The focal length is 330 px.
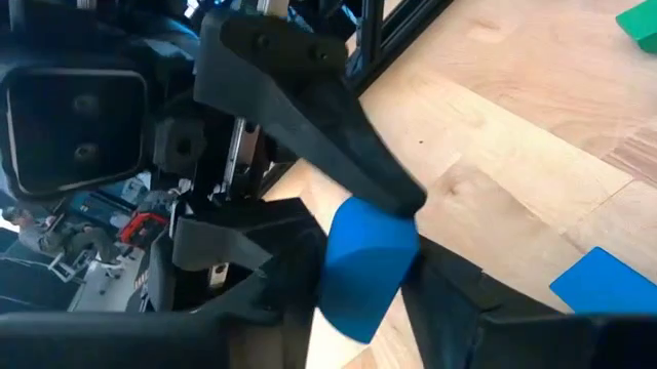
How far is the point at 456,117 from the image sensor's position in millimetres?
293

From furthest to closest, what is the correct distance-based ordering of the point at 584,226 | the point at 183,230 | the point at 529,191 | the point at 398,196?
the point at 529,191, the point at 584,226, the point at 183,230, the point at 398,196

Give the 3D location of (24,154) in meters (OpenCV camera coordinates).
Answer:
(-0.098, -0.011, 0.106)

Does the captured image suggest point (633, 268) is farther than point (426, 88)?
No

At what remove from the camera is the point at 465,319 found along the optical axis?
0.218ft

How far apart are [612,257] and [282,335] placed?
0.532 feet

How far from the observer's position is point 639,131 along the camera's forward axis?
186mm

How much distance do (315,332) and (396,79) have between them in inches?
11.42

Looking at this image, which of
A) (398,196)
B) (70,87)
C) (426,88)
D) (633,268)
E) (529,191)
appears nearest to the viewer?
(398,196)

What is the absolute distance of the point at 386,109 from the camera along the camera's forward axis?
37.7cm

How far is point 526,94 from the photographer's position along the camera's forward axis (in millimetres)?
253

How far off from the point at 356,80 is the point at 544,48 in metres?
0.209

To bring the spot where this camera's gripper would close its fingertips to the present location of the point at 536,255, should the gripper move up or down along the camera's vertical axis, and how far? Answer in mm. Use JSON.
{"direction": "down", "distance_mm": 20}

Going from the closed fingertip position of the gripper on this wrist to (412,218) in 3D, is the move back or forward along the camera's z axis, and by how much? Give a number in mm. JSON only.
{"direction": "back", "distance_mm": 19}

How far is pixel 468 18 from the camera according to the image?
1.163 ft

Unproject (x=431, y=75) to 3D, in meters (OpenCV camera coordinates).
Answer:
(0.106, -0.120, 0.351)

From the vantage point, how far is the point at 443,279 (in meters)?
0.075

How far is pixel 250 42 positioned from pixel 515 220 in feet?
0.619

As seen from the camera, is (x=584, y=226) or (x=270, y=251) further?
(x=584, y=226)

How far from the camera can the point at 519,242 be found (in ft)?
0.659

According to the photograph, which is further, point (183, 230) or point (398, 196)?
point (183, 230)

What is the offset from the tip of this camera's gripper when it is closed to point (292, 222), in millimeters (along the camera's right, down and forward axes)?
(-27, -4, 35)

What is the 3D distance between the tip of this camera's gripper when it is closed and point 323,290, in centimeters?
2.6

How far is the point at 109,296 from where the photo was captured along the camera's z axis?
11.763 ft

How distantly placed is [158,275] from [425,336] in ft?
0.398

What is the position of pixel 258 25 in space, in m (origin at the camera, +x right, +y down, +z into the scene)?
(-0.023, -0.052, 0.105)
